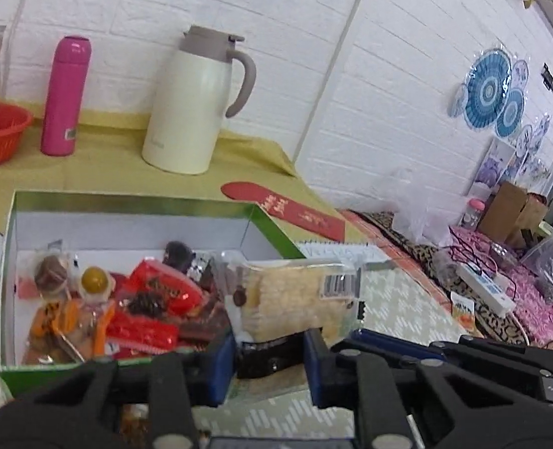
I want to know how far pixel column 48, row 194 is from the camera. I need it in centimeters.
30.8 centimeters
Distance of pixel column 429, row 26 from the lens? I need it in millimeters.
860 millimeters
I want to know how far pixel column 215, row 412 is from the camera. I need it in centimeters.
25.2 centimeters
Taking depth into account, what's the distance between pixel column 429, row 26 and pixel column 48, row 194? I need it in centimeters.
98.4 centimeters
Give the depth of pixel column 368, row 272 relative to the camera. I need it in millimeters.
545 millimeters
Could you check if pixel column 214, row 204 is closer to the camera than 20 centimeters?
no
